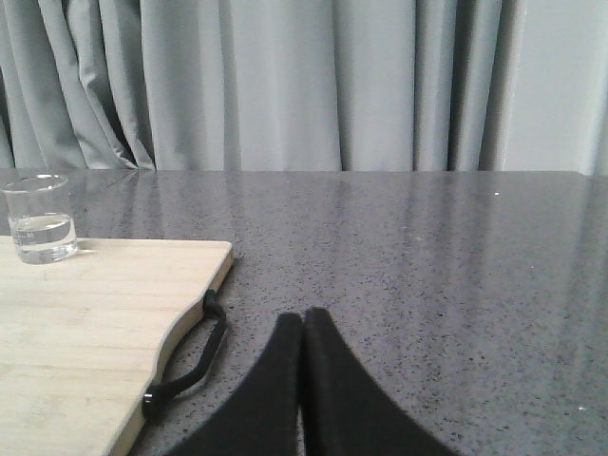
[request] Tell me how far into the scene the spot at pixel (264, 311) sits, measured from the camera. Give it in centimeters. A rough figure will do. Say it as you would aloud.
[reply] Thirty-three centimetres
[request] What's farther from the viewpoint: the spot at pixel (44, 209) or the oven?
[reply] No oven in this image
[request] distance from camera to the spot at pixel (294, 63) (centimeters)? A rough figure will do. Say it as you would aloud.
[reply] Sixty-seven centimetres
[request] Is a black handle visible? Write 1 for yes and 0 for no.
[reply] 1
